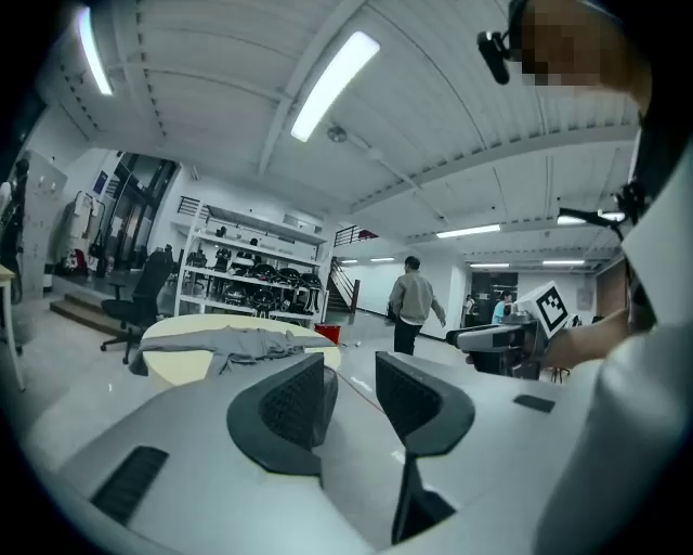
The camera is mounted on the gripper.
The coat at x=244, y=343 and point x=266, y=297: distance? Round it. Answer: 1.5m
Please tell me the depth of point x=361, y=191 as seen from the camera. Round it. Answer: 2.7m
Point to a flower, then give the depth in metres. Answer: Not in the image
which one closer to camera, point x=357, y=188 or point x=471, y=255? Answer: Point x=357, y=188
